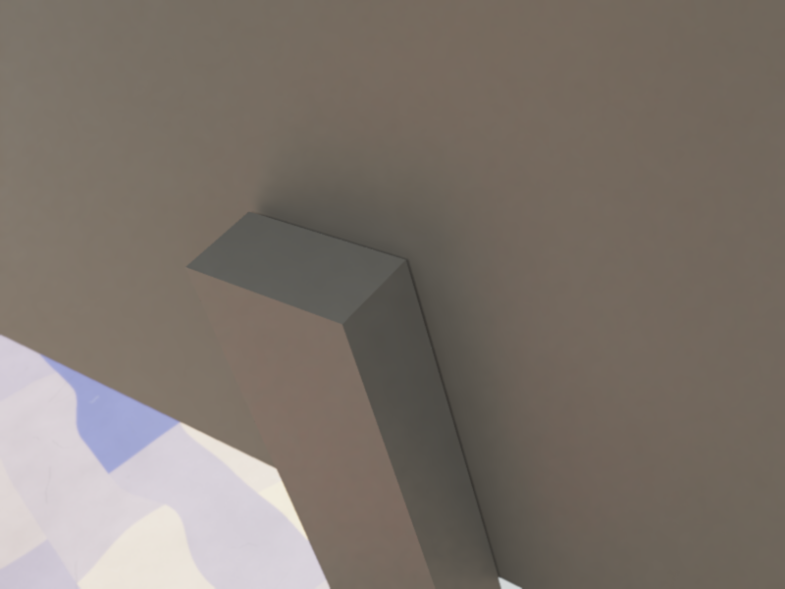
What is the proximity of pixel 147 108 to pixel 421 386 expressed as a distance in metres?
0.11

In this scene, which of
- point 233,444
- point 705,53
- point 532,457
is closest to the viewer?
point 705,53

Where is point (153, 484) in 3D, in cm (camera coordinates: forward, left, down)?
(64.7, 13.3, 10.6)

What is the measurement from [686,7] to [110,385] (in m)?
0.35

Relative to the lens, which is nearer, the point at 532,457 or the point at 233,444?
the point at 532,457

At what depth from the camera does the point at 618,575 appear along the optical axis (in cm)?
32.0

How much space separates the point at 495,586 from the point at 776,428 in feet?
0.48

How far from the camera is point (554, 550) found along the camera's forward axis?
333 mm

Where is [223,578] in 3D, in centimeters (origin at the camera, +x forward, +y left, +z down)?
(58.5, 8.5, 14.3)

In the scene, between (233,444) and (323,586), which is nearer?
(233,444)

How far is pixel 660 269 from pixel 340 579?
191mm

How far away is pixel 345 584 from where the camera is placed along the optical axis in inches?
14.92

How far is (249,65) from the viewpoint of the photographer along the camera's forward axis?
27.4 centimetres

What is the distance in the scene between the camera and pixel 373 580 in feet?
1.19

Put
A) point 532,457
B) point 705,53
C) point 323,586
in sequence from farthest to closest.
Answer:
point 323,586, point 532,457, point 705,53

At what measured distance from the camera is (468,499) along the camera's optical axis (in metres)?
0.34

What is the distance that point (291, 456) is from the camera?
33.9 centimetres

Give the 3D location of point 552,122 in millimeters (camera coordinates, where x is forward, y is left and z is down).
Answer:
(224, -31, -33)

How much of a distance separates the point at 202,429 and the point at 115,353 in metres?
0.05

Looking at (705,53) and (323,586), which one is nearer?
(705,53)

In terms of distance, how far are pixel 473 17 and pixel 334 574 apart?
0.22m

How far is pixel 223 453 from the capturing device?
0.65 meters

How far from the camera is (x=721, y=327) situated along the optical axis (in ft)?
0.76
